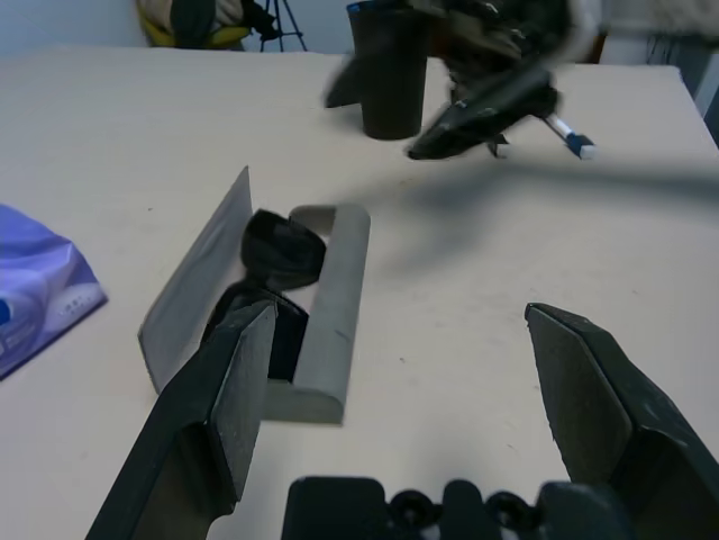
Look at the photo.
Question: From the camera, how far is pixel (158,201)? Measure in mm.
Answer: approximately 365 millimeters

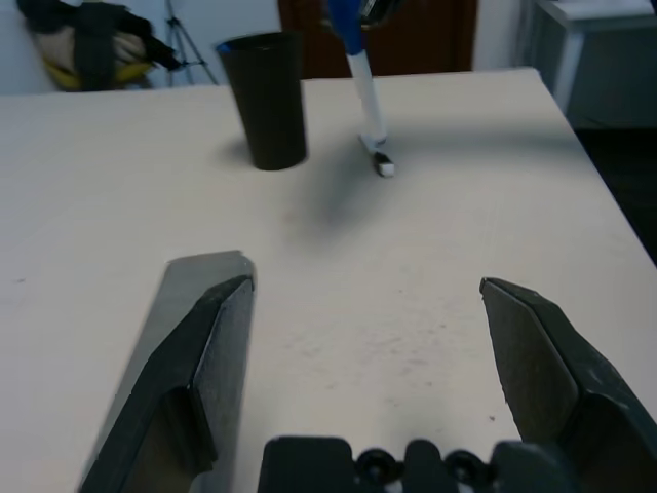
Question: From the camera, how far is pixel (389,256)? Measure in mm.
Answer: approximately 272 millimeters

